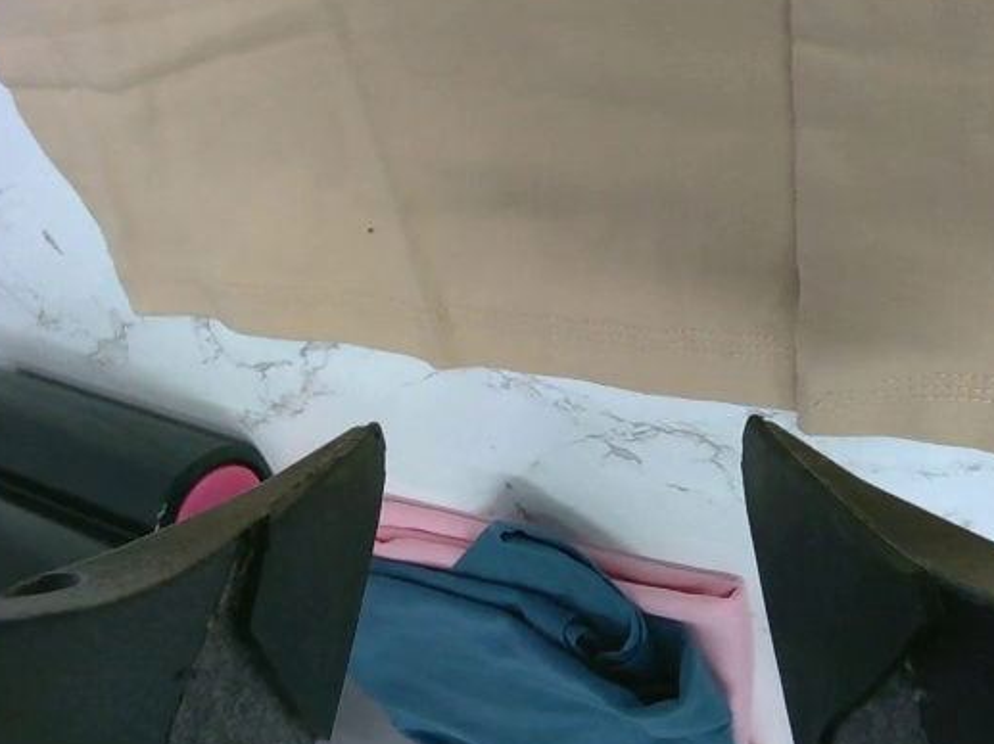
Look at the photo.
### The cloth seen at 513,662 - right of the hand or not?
No

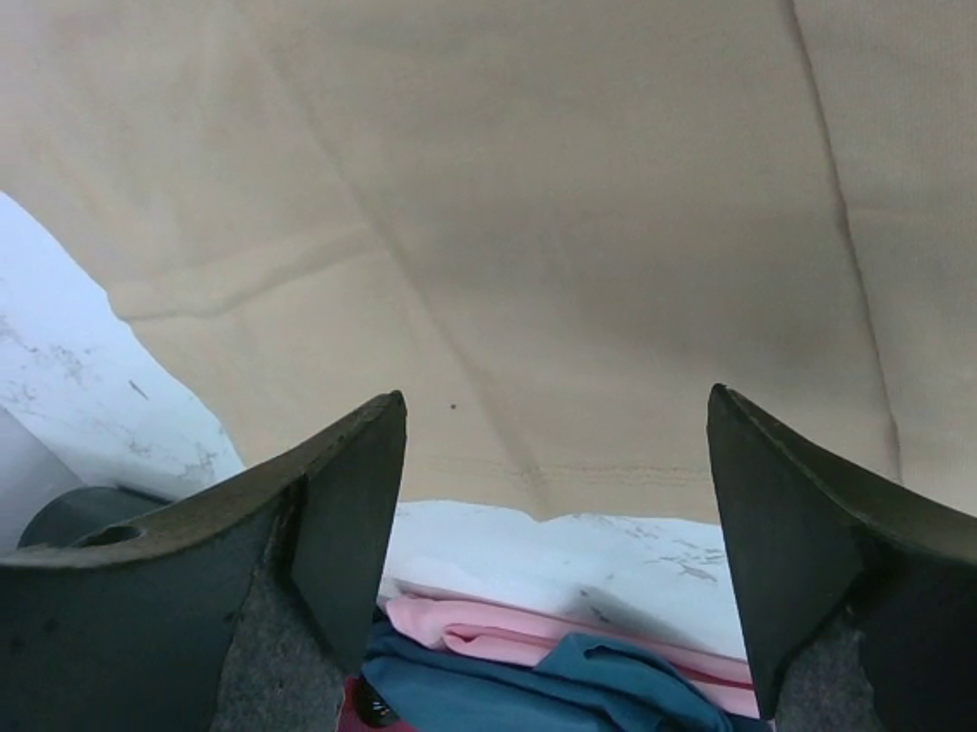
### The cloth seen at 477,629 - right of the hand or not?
No

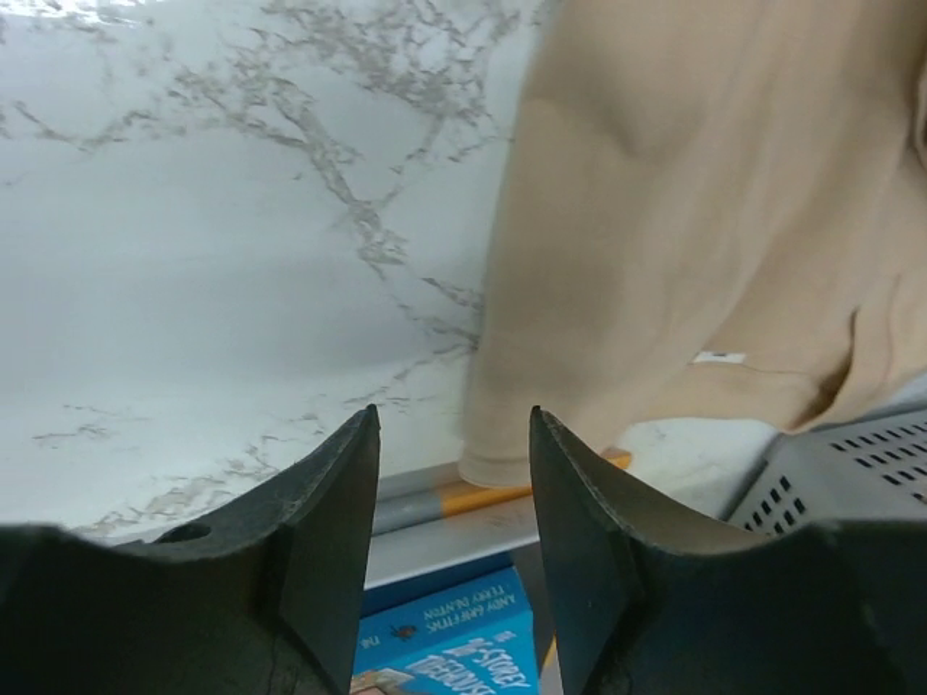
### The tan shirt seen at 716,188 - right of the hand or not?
Yes

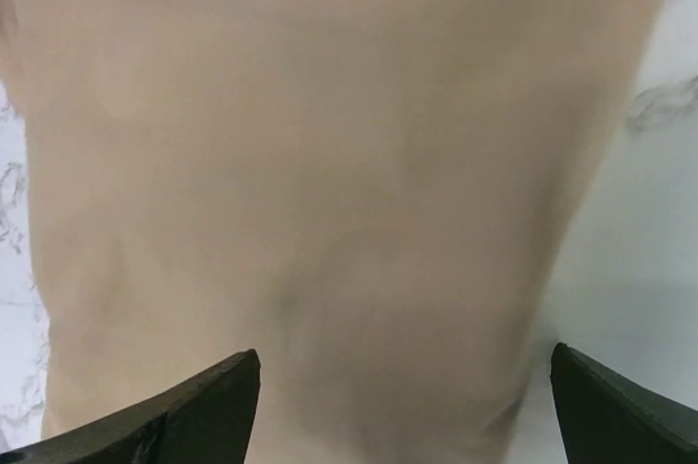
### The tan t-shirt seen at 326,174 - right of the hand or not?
No

